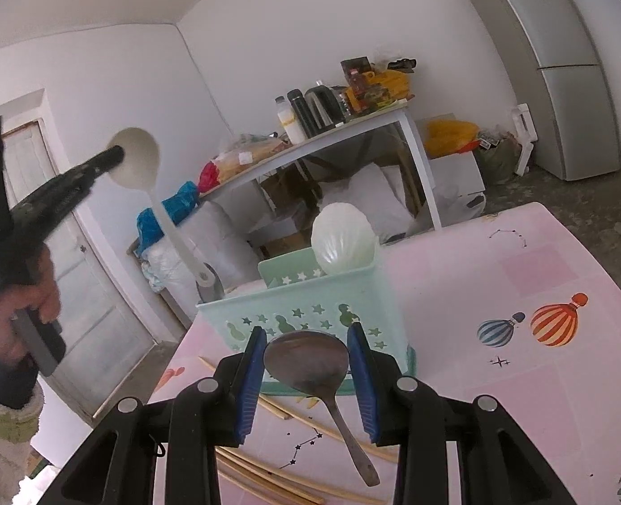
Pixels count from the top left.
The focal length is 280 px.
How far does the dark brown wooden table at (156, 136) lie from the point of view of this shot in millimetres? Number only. Can't see any dark brown wooden table
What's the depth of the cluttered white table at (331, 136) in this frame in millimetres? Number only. 973
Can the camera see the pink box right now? No
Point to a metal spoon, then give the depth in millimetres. (308, 359), 113 mm
